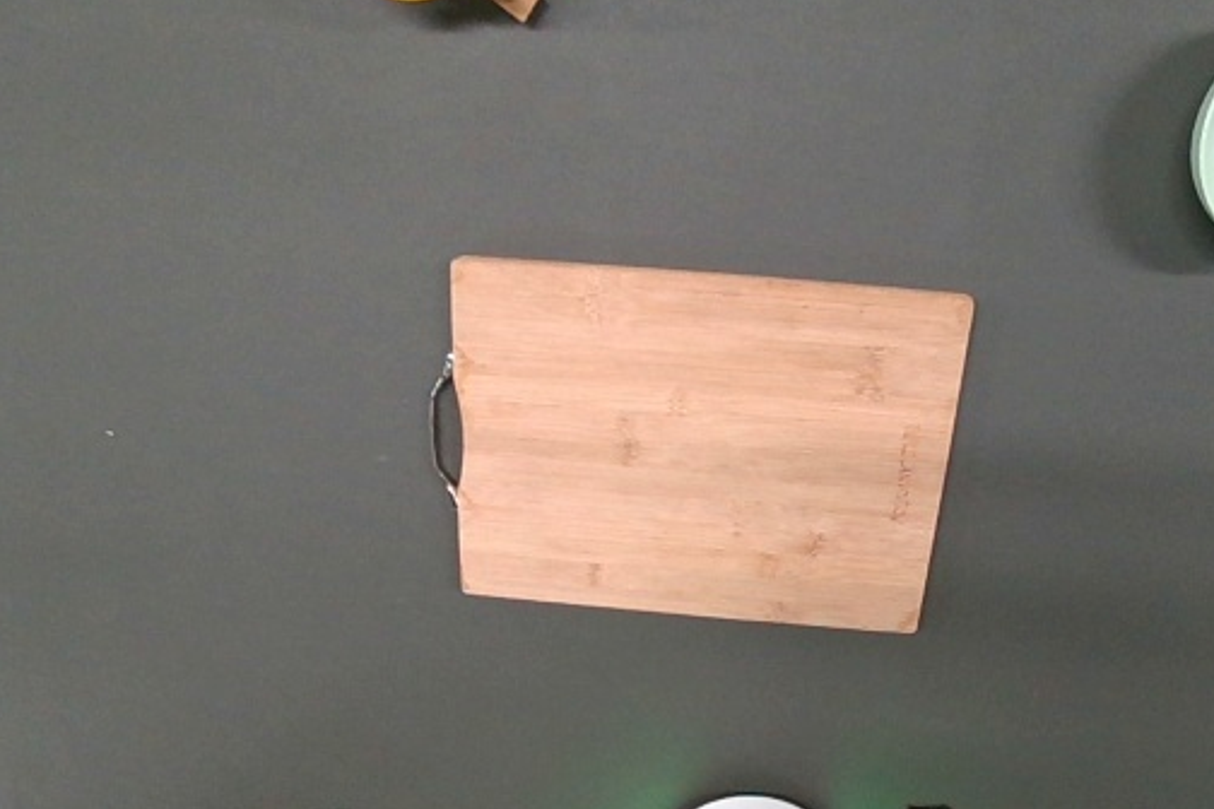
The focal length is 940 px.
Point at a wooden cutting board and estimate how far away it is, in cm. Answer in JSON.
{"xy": [694, 444], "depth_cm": 62.5}
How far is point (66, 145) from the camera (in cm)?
58.9
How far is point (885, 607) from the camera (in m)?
0.658
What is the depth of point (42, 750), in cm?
77.0
